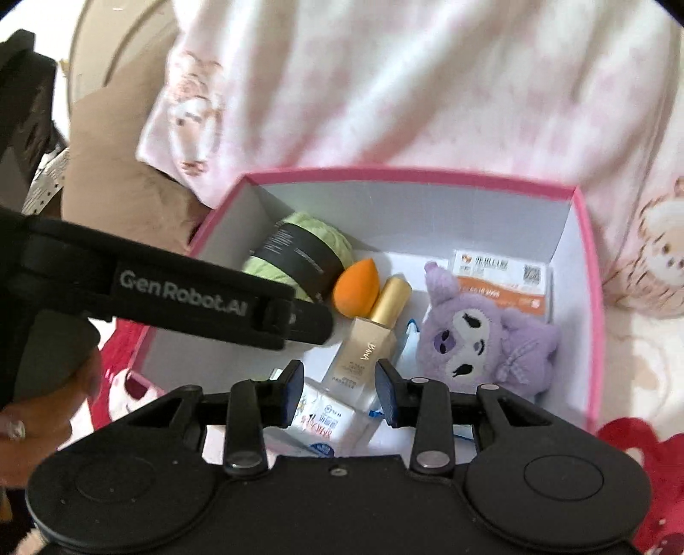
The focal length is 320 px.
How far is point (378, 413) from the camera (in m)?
0.23
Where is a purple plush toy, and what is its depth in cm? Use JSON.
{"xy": [471, 343], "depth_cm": 18.7}
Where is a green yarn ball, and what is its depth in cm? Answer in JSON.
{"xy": [338, 243], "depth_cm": 27.3}
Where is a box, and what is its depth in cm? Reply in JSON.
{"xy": [405, 218], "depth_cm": 25.9}
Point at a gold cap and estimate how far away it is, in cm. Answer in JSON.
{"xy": [395, 293], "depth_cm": 25.6}
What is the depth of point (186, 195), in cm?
34.5
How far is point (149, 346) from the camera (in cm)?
20.7
